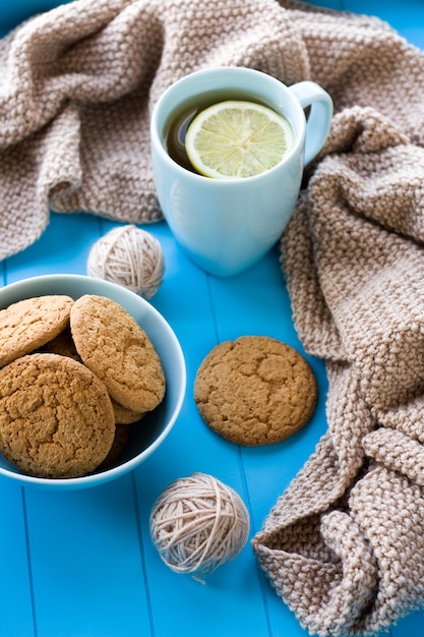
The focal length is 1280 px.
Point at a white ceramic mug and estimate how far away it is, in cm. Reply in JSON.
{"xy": [236, 201], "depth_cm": 70.0}
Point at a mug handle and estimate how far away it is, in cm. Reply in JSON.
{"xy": [314, 116], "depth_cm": 74.7}
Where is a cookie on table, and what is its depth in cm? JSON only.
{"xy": [255, 391], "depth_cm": 72.4}
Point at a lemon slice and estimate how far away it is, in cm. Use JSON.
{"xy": [237, 139], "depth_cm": 72.0}
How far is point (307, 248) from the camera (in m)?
0.77
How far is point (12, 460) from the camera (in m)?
0.65
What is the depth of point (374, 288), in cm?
72.8
